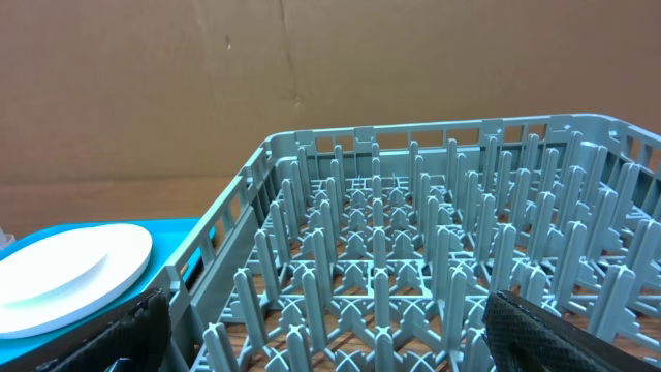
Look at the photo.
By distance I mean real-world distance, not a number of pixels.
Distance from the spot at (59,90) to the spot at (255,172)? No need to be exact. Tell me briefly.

About 494 millimeters.

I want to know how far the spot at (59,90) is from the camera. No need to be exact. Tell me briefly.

That's 638 millimeters.

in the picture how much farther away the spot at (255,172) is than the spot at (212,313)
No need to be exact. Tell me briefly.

Just about 135 millimeters.

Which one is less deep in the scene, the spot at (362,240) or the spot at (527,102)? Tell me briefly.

Should be the spot at (362,240).

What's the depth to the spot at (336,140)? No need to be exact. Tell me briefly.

Close to 532 millimeters.

